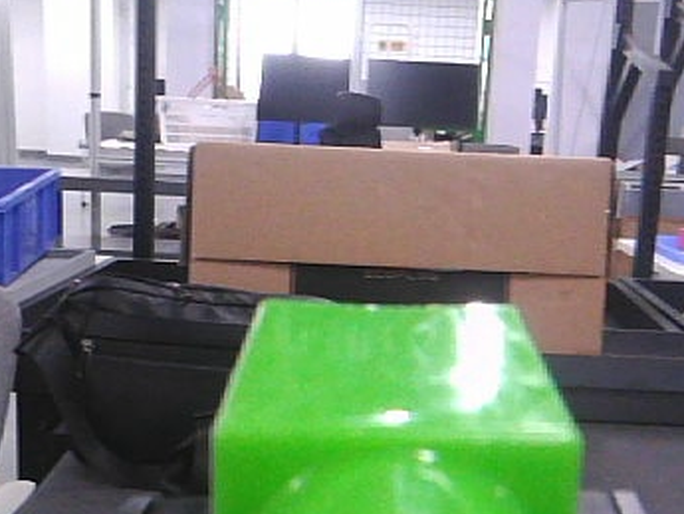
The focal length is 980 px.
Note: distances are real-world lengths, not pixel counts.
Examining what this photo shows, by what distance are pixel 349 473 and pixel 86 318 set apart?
2.773ft

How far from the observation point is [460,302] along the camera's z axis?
41.21 inches

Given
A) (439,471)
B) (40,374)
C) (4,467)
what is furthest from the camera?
(4,467)

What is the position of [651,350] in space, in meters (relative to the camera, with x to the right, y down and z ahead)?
(0.373, 0.113, 1.172)

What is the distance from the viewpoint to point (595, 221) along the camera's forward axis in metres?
1.037

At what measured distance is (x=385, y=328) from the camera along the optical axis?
104 millimetres

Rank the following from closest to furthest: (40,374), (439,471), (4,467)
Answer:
(439,471) → (40,374) → (4,467)

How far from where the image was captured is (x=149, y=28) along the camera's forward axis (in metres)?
1.635

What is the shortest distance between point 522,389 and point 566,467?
1.0 cm

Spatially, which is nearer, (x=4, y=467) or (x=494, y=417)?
(x=494, y=417)

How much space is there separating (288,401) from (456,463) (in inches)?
0.64

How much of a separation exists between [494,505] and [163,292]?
852 mm

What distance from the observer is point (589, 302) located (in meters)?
1.051

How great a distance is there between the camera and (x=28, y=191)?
1.663m

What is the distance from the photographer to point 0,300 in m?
1.256

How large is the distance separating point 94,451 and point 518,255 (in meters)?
0.476

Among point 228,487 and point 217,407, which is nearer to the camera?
point 228,487

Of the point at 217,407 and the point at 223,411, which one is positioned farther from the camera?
the point at 217,407

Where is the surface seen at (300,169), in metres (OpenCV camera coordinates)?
(-0.044, -0.092, 1.029)

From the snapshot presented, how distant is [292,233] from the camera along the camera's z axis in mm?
1036

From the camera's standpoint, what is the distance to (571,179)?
3.385ft

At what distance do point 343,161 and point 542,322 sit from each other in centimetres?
27.7

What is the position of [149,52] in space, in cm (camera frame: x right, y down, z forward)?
(-30.9, -32.8, 158.6)
